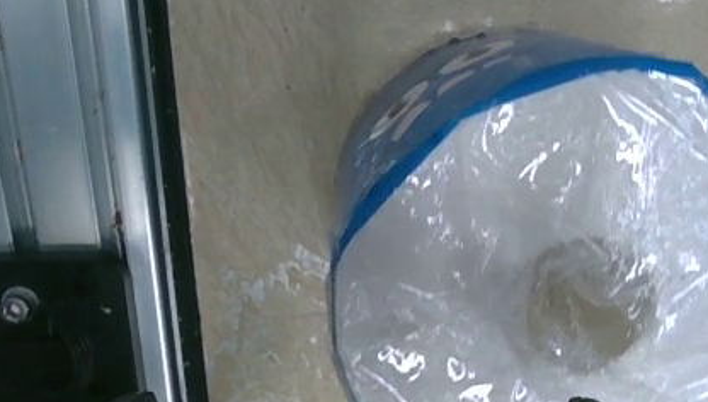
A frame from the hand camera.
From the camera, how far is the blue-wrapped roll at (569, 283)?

about 160 mm

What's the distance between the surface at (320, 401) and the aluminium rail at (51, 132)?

about 137 mm

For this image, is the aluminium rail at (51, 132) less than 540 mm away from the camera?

yes

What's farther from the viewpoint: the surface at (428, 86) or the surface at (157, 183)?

the surface at (157, 183)

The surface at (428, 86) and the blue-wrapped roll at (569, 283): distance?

about 65 mm

